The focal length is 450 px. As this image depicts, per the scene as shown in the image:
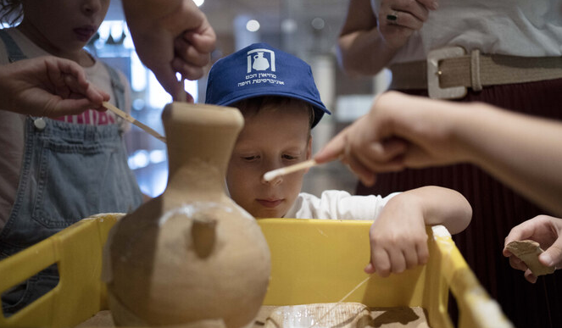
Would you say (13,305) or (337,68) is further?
(337,68)

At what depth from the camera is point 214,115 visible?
0.56 meters

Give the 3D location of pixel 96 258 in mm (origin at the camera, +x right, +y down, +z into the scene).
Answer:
(-344, 175, 829)

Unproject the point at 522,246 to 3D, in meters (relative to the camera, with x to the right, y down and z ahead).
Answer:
(0.41, 0.14, 0.76)

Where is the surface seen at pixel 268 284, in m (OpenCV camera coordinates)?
(-0.02, 0.16, 0.60)

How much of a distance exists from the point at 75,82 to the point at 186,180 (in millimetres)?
345

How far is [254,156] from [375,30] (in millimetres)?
430

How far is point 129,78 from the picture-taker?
1.23m

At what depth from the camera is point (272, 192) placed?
91 centimetres

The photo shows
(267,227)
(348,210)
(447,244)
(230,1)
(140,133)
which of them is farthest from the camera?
(230,1)

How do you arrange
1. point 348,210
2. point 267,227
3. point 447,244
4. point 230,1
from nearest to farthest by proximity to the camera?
point 447,244 < point 267,227 < point 348,210 < point 230,1

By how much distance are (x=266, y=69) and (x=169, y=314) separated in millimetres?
556

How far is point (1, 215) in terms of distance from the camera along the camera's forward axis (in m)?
0.89

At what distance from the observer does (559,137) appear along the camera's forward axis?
398mm

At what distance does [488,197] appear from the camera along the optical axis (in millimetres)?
919

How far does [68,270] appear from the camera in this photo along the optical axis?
2.41 ft

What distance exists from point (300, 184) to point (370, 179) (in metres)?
0.43

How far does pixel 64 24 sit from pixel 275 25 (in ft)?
5.99

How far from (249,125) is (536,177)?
0.61 m

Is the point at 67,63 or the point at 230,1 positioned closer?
the point at 67,63

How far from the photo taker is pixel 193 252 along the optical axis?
1.74ft

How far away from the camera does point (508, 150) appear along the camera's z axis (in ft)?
1.34

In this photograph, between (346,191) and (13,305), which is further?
(346,191)
